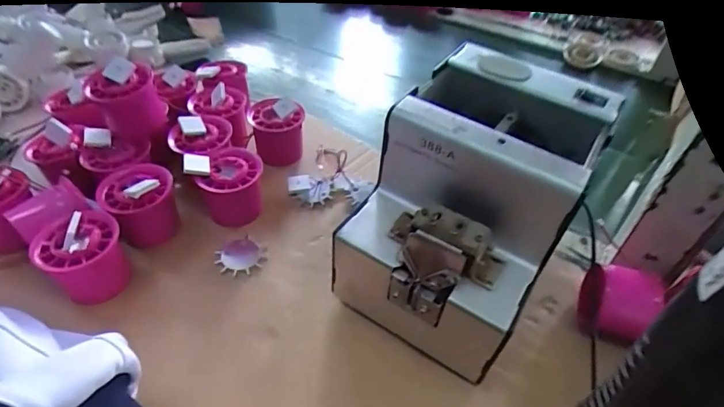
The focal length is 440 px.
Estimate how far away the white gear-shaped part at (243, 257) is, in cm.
37.4
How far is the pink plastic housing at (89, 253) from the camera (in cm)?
33.6
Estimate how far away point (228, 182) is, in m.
0.375
